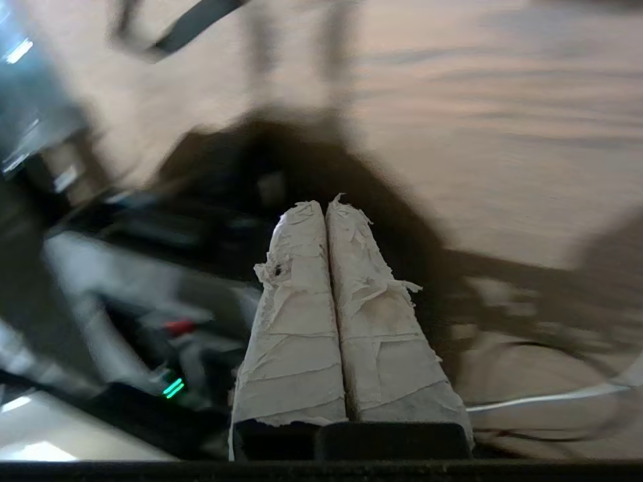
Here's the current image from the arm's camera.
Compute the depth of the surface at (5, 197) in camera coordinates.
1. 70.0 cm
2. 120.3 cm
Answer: 1
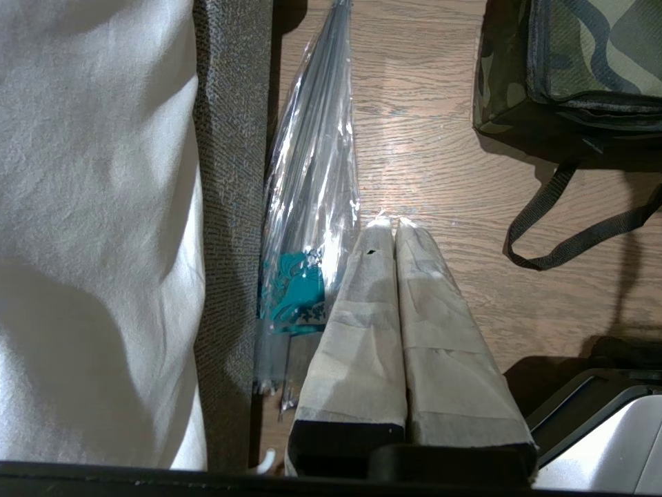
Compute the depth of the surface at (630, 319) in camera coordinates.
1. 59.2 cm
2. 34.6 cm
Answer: 1
